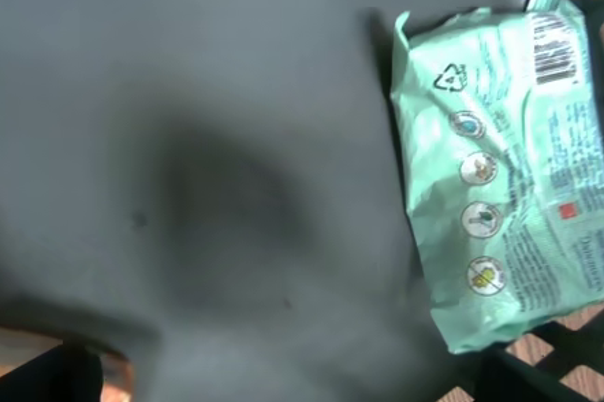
- Distance, please: fingertips to the mint-green packet at (500, 168). Give it in millimeters. No need to be exact.
= 105
